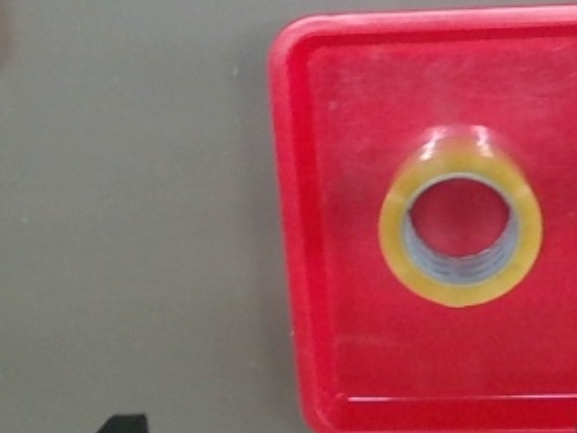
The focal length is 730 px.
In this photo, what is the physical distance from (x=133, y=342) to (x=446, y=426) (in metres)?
0.263

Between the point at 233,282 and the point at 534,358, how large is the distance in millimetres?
247

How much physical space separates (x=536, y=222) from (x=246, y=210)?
0.221 metres

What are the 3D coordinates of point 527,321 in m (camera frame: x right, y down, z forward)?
(0.186, 0.083, 0.550)

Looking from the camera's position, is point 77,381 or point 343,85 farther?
point 77,381

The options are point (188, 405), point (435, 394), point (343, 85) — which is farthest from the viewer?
point (188, 405)

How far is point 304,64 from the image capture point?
517 millimetres

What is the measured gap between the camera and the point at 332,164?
0.542m

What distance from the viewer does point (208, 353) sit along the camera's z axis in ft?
2.027

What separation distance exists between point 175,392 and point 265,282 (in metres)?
0.130

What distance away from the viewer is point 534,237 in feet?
1.567

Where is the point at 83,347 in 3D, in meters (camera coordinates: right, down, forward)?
(-0.165, 0.107, 0.640)

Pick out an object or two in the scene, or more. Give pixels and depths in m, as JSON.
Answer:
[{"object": "tray", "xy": [336, 94], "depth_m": 0.525}, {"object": "tape", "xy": [461, 216], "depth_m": 0.534}]

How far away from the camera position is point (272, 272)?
0.583 m

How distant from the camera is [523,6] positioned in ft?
1.488

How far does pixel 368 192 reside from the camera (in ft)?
1.784

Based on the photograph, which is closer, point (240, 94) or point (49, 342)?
point (240, 94)

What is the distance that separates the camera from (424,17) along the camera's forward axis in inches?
18.54
